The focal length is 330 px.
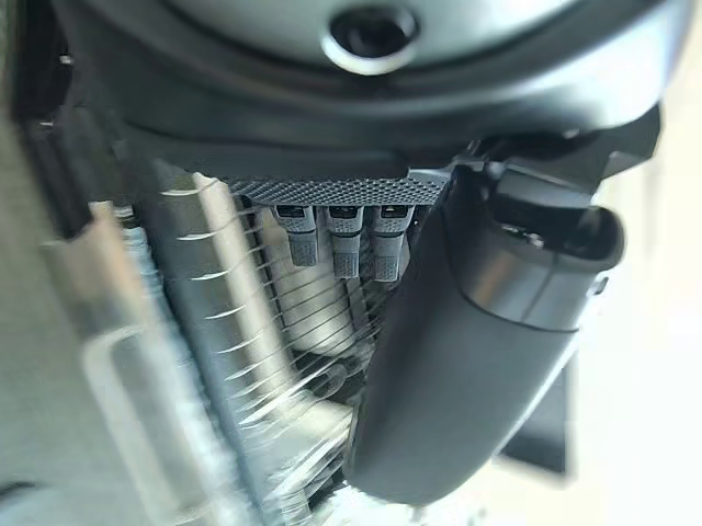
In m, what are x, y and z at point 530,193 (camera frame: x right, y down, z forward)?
(0.026, -0.013, 0.053)

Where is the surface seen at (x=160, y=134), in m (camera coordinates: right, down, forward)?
(-0.033, -0.023, 0.053)

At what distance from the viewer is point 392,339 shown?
0.07 metres

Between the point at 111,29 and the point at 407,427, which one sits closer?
the point at 111,29

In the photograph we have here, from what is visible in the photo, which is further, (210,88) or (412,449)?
(412,449)

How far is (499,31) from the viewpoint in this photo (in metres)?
0.04

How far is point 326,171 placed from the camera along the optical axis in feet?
0.20

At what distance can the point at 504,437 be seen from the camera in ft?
0.23

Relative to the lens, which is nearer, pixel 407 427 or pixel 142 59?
pixel 142 59

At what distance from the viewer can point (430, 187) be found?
0.09 meters

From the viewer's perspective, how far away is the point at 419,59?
44mm

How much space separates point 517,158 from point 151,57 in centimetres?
5.4

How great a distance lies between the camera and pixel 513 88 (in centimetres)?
4.5

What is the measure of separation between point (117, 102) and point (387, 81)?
4.0cm

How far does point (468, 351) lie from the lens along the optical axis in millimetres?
61

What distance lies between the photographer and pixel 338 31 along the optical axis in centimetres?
4.1

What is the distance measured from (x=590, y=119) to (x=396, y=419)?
65 millimetres

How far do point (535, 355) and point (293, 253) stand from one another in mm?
130

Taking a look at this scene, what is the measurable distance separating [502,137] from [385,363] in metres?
0.05

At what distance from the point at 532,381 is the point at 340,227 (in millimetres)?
104

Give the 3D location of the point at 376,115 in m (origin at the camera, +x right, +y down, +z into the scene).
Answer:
(0.001, -0.024, 0.049)
